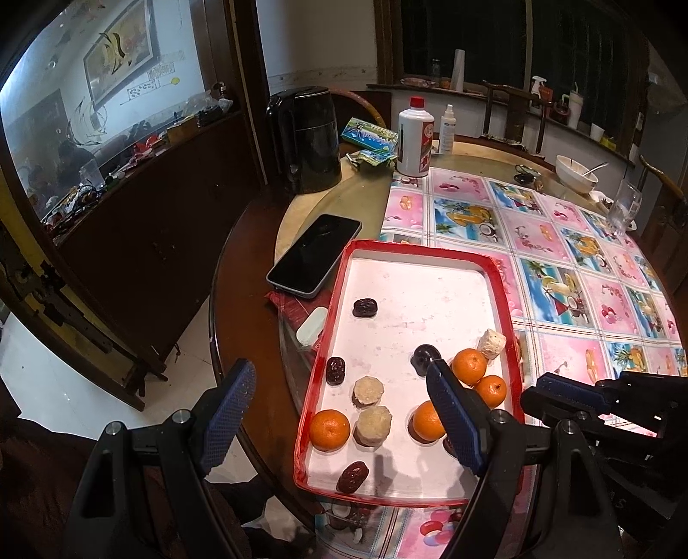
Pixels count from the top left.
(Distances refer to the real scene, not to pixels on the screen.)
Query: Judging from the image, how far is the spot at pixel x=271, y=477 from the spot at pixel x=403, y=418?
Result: 6.0 inches
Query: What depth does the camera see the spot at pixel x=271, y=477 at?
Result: 8.8 inches
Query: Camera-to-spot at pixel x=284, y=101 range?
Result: 15.5 inches
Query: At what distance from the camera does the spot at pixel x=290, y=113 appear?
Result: 16.7 inches
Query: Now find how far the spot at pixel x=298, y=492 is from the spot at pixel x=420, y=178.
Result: 23.7 inches
